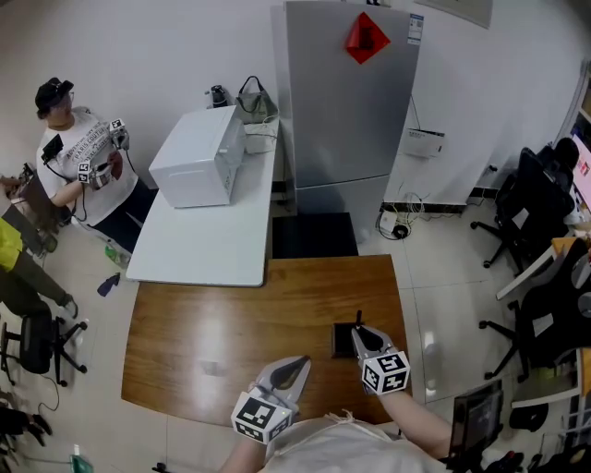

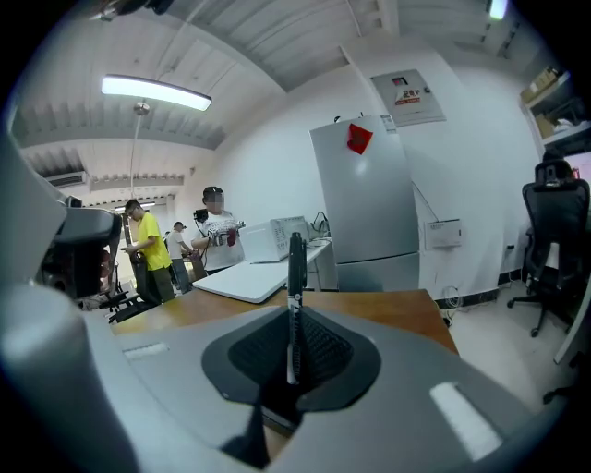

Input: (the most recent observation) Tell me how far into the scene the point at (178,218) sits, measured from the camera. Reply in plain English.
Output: About 3.72 metres from the camera.
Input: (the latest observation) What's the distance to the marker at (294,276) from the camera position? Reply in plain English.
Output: About 0.11 metres from the camera.
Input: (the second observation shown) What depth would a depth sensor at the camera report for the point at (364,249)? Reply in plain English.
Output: 0.75 metres or so.
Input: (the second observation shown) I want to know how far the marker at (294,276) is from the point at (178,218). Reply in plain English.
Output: Roughly 5.35 metres.
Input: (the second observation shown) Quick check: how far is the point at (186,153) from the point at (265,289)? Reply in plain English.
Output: Estimated: 3.37 metres.
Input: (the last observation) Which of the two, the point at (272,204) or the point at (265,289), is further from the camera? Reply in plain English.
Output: The point at (272,204) is farther.
